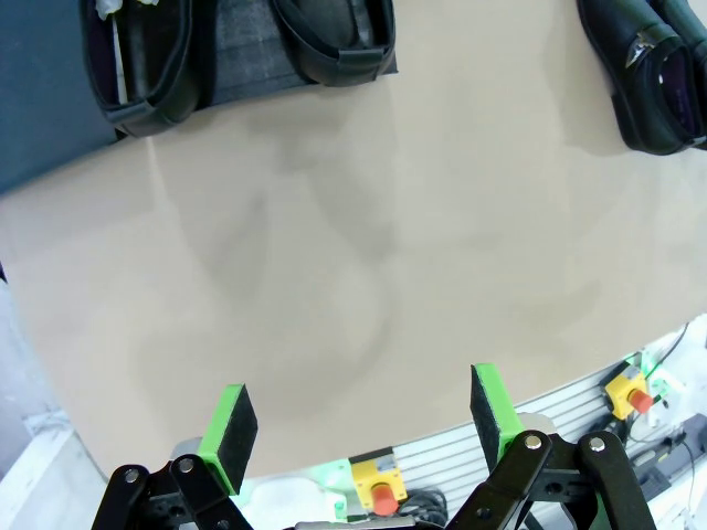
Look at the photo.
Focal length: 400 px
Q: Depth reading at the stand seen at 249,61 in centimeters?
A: approx. 26 centimeters
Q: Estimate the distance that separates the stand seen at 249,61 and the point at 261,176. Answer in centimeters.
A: approx. 11 centimeters
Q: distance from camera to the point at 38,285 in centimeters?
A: approx. 34 centimeters
